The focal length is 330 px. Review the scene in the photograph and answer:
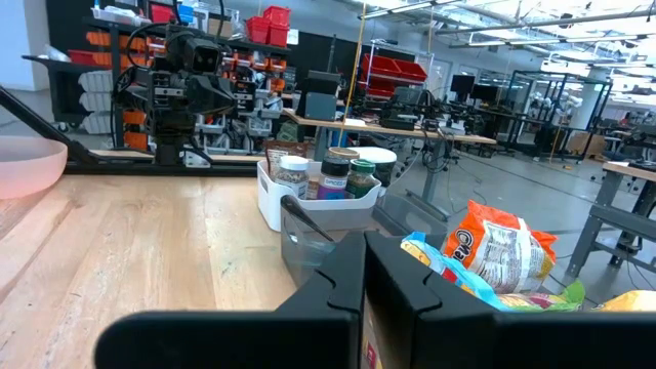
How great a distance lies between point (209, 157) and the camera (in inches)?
28.78

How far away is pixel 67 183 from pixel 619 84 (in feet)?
21.534

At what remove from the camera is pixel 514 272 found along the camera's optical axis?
0.284 metres

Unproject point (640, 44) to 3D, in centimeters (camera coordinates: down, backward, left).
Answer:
(-206.3, -474.6, -449.7)

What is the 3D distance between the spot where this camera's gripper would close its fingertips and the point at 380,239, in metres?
0.014

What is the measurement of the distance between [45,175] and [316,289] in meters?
0.629

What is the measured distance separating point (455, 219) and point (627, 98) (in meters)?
4.168

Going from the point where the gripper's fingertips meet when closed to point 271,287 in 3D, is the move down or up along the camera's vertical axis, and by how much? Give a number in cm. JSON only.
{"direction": "down", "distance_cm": 9.2}

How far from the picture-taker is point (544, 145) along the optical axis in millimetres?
5116

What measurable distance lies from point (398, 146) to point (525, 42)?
269.3cm

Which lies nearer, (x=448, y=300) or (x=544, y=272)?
(x=448, y=300)

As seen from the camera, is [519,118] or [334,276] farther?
[519,118]

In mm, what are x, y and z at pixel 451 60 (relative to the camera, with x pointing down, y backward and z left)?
(-1917, -5000, -1858)

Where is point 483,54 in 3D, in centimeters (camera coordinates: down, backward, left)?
(-203.1, -504.0, -236.5)

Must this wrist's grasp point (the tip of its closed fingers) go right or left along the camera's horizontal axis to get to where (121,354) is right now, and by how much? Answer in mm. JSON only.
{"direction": "left", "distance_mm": 33}

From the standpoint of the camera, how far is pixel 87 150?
61.6cm

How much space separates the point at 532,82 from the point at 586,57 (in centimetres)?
87.5

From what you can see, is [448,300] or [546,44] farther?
[546,44]

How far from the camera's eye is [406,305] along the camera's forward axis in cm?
6.3

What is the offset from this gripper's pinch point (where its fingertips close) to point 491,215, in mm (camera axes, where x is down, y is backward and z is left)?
(6, -177, -130)

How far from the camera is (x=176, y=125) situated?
64.1 cm

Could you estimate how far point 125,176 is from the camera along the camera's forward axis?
581 millimetres

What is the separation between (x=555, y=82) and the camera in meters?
5.018

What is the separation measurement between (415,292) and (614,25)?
6.747 m

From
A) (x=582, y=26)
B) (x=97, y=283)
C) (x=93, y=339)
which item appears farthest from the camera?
(x=582, y=26)

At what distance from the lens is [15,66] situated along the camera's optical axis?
3.839m

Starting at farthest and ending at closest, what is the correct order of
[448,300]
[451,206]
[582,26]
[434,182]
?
[582,26] → [434,182] → [451,206] → [448,300]
